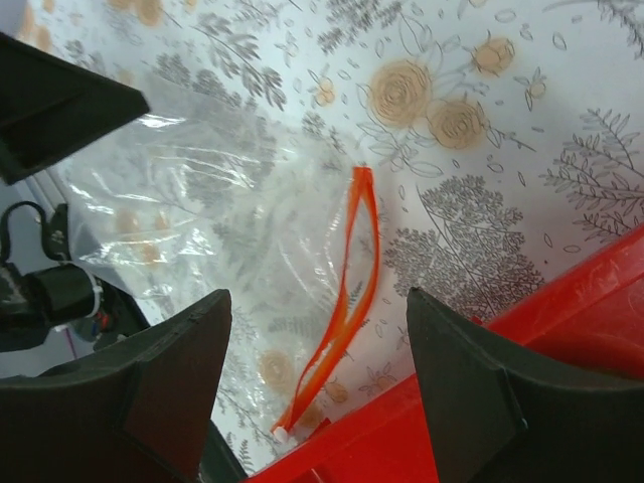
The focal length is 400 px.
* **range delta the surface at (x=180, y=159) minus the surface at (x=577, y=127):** 0.15 metres
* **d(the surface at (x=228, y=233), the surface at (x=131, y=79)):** 0.17 metres
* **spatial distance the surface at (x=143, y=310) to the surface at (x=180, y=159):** 0.17 metres
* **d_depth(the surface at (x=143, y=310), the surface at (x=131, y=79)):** 0.06 metres
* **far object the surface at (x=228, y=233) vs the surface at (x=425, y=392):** The surface at (x=228, y=233)
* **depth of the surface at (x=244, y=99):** 0.30 metres
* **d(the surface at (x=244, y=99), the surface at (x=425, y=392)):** 0.25 metres
